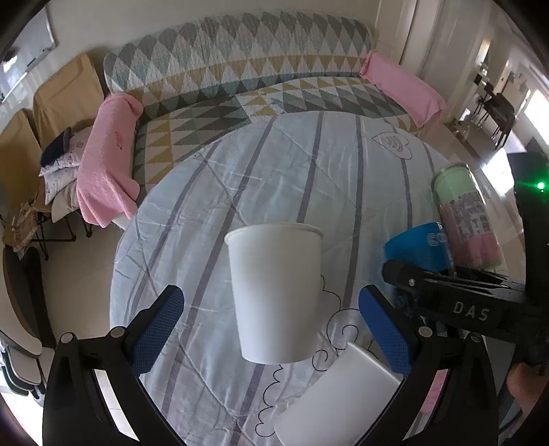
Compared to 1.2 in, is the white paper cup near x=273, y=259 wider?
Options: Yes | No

Yes

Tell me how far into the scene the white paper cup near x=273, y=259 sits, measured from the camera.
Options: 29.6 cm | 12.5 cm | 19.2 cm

12.5 cm

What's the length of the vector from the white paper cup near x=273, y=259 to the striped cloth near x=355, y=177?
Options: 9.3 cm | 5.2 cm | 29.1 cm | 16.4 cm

16.4 cm

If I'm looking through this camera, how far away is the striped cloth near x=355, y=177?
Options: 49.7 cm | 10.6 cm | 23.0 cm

23.0 cm

